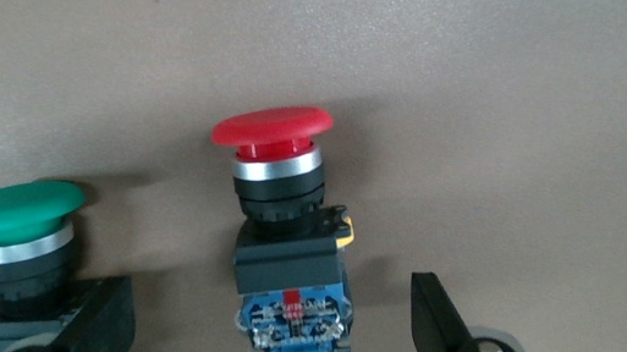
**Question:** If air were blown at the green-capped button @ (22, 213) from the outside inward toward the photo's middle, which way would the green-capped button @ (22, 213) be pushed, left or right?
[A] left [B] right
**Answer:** [B]

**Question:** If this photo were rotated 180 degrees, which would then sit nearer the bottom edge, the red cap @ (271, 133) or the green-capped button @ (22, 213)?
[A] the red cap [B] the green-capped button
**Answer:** [A]

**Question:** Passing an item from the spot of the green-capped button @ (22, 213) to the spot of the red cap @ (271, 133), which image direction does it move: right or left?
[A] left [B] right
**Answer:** [B]

